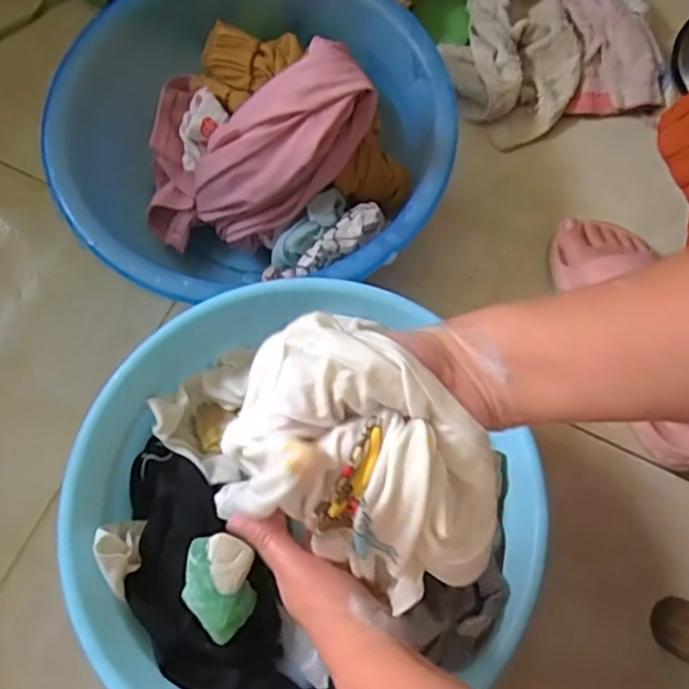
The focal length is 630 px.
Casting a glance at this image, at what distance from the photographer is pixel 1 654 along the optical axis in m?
0.557

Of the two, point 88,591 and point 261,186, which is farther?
point 261,186

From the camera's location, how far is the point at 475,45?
717 millimetres

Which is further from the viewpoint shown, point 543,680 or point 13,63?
point 13,63

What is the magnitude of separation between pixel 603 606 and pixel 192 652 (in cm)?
34.9

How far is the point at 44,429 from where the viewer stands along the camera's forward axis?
1.987 feet

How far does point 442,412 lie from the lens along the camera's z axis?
0.286 m

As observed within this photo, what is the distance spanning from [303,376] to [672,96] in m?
0.661

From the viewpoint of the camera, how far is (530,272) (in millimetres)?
660

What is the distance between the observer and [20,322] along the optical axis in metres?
0.640

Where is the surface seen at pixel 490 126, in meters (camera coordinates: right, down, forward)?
(0.166, -0.247, 0.720)

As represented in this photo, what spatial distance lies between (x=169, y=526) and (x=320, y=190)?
1.013 ft

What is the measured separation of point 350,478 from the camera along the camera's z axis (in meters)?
0.275

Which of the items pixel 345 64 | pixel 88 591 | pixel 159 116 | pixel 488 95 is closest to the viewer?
pixel 88 591

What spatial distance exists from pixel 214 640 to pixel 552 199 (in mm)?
550

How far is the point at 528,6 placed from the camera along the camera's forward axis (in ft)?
2.579

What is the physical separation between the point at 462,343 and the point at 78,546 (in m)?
0.330

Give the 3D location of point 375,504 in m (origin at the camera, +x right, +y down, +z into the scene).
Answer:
(0.013, 0.069, 0.274)

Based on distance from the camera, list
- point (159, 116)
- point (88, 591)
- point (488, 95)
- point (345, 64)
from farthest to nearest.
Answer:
point (488, 95) > point (159, 116) > point (345, 64) > point (88, 591)

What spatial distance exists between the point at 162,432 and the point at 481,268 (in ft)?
1.168

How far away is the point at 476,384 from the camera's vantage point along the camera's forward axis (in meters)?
0.299

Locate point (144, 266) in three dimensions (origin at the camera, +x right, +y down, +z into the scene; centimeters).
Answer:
(-16.7, -6.5, 52.9)

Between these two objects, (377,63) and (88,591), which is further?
(377,63)
